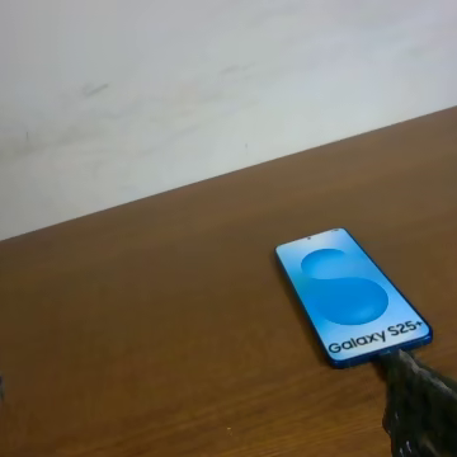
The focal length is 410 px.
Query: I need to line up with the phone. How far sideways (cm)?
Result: right: 12.7
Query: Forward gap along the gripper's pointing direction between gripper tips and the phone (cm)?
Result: 17.3
